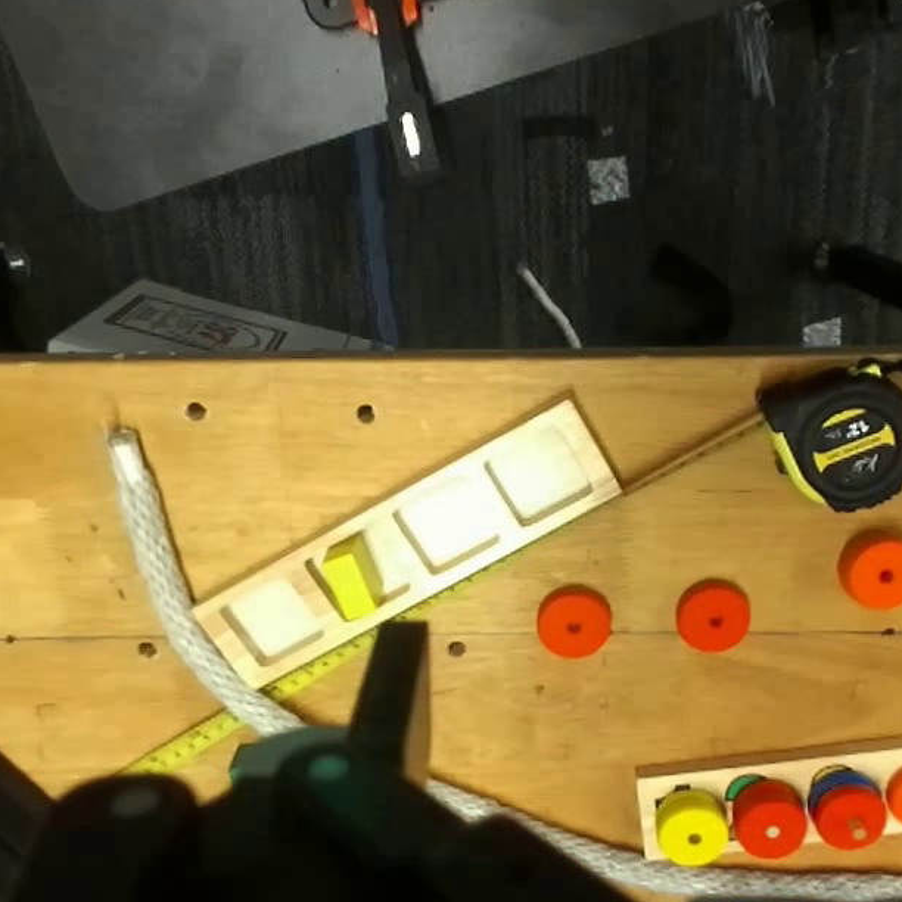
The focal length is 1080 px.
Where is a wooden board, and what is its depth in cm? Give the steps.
Location: (264, 575)
Edge pixels: (221, 650), (598, 443)
Span in pixels = sqrt((598 - 221)^2 + (650 - 443)^2) = 430 px
Physical span: about 21.9 cm
Depth = focal length * physical span / span in pixels = 1080 * 21.9 / 430 = 55.0 cm
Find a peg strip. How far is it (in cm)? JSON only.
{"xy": [665, 784], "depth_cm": 57.5}
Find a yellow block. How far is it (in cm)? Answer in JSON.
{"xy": [352, 575], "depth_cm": 52.7}
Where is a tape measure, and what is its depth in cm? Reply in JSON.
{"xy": [842, 441], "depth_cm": 47.3}
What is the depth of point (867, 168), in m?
1.288
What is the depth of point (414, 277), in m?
1.368
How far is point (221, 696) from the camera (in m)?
0.558
